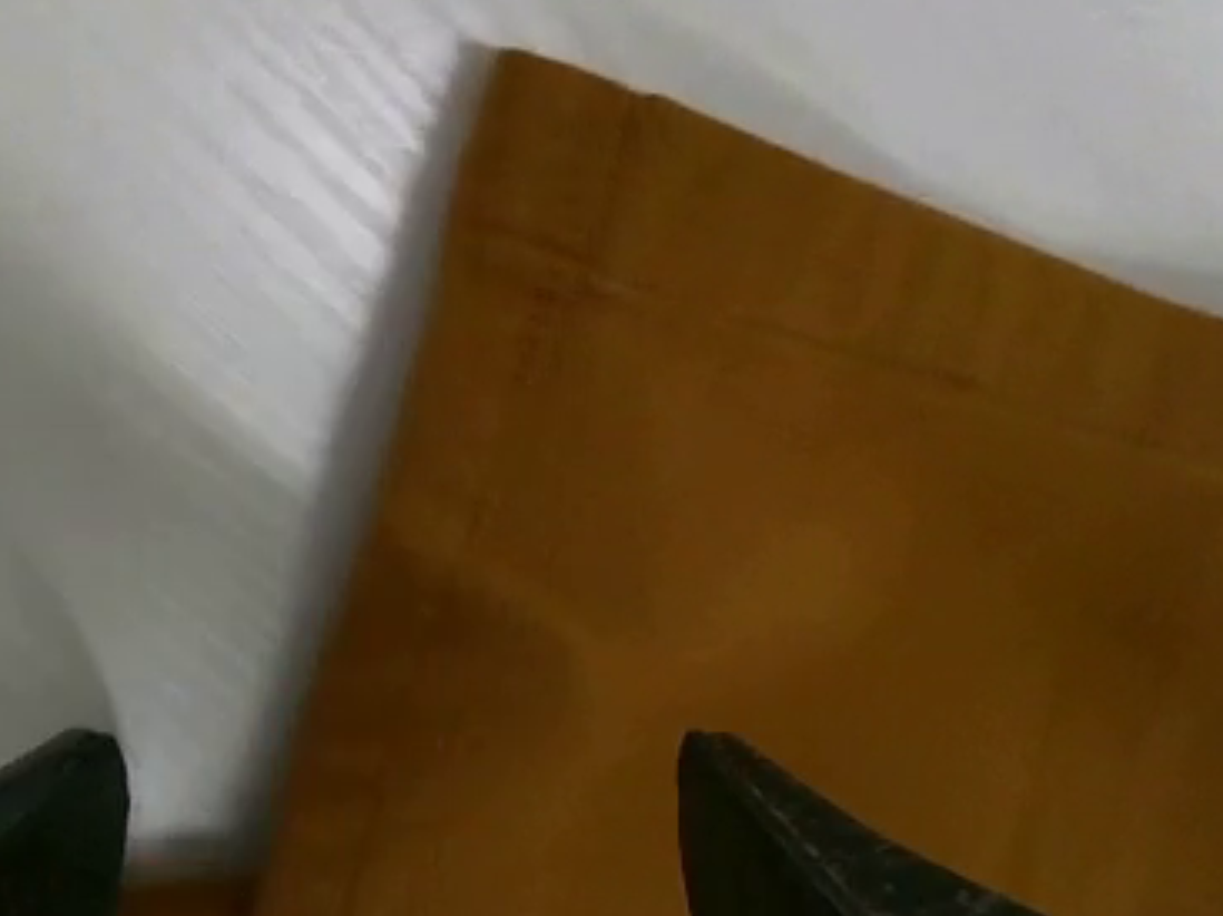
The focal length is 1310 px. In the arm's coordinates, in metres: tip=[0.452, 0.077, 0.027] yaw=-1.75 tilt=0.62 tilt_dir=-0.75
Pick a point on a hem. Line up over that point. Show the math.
Hem: at (890, 285)
Spot straight below the gripper: (370, 724)
Error right in the picture: about 0.070 m
Error up in the picture: about 0.048 m
Picture right, in the arm's axes = (cos(yaw), sin(yaw)) = (cos(-1.75), sin(-1.75)) = (-0.178, -0.984)
Picture up, in the arm's axes = (-sin(yaw), cos(yaw)) = (0.984, -0.178)
Move = error right * picture right + error up * picture up = 0.070 * (-0.178, -0.984) + 0.048 * (0.984, -0.178) = (0.035, -0.077) m
Goal = tip + move = (0.452, 0.077) + (0.035, -0.077) = (0.487, 0.000) m
Distance to move = sqrt(0.035^2 + (-0.077)^2) = 0.085 m
Lined up before moving (within 0.02 m)? 0.085 >= 0.02, so no
